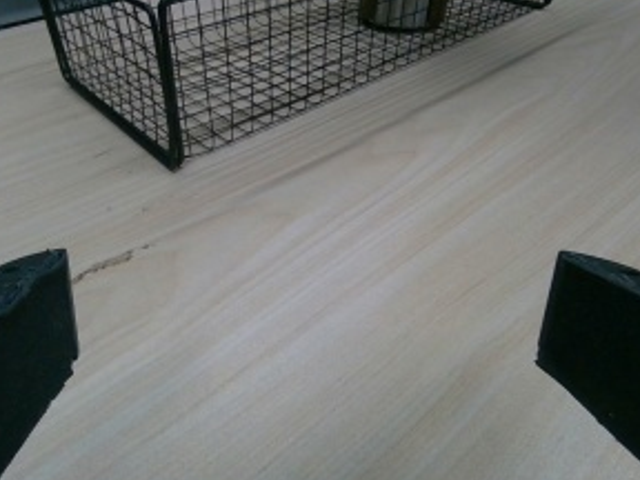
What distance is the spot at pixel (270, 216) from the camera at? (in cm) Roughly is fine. 21 cm
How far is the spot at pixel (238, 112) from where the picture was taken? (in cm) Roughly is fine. 28 cm
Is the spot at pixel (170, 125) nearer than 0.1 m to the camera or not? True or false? false
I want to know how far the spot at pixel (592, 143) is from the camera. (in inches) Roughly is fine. 10 in
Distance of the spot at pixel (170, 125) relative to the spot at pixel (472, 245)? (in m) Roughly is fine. 0.15 m
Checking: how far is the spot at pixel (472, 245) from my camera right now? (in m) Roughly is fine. 0.20 m
